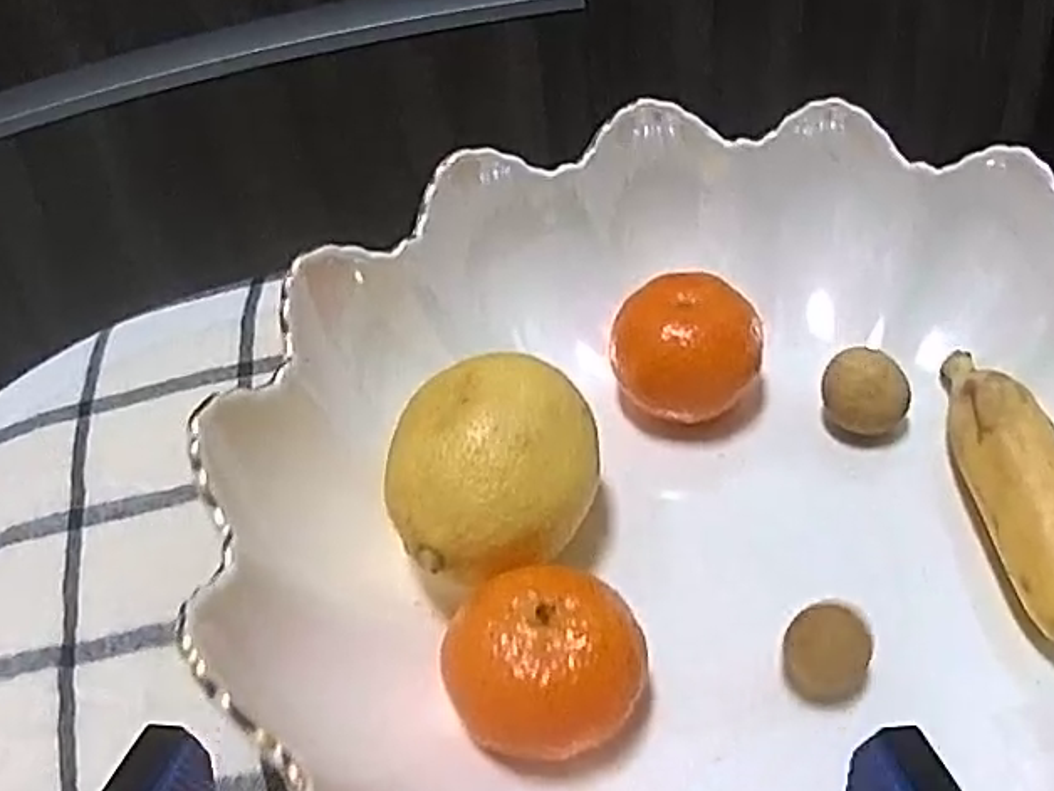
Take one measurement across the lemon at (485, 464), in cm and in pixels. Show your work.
True span ≈ 5.5 cm
Edges: (385, 494), (596, 433)
Span in the image = √((596 - 385)² + (494 - 433)²) = 220 px
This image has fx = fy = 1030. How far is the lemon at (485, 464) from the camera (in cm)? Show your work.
Distance from the camera = focal length × true span / span in the image = 1030 × 5.5 / 220 = 25.8 cm
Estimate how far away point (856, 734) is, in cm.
24.5
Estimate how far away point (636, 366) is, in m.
0.30
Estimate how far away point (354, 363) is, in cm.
28.9
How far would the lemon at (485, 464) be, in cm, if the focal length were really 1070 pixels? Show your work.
Distance from the camera = focal length × true span / span in the image = 1070 × 5.5 / 220 = 26.8 cm
